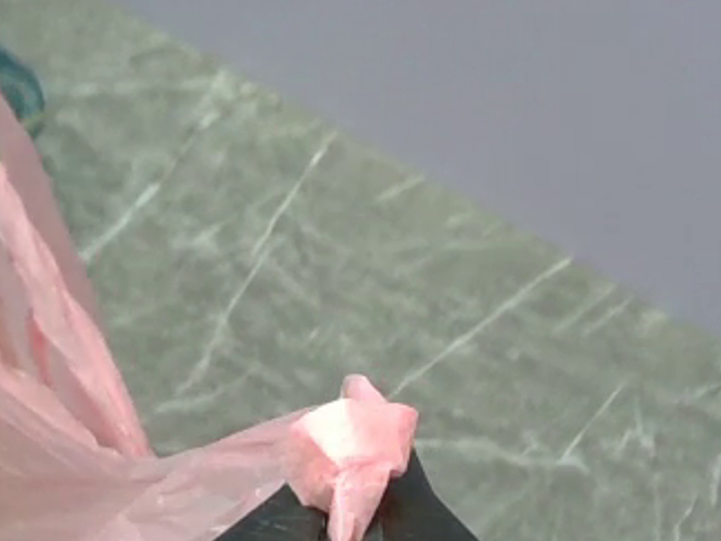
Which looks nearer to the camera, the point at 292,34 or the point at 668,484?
the point at 668,484

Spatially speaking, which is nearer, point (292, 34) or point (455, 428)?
point (455, 428)

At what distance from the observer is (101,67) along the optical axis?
80.0cm

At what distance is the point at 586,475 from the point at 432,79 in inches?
13.68

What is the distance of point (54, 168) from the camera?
70.6 centimetres

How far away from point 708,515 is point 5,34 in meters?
0.71

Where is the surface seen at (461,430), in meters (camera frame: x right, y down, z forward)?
(0.073, 0.116, 0.622)

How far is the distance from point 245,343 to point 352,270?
117 millimetres

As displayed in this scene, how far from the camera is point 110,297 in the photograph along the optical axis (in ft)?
2.08

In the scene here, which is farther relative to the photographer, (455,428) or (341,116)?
(341,116)

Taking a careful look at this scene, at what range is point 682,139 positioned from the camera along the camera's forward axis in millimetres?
663

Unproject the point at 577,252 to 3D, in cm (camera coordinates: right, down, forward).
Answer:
(19.1, -1.5, 76.6)

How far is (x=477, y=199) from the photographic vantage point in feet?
2.59

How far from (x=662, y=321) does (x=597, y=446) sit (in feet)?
0.53

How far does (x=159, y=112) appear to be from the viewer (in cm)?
77.7

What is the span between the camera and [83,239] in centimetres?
66.5

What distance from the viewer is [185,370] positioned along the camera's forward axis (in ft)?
1.99

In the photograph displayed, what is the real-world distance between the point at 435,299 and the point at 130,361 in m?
0.24

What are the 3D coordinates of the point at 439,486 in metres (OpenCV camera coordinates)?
(0.054, 0.147, 0.587)

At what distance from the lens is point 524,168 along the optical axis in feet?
2.45

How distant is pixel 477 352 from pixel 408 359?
5.9 cm
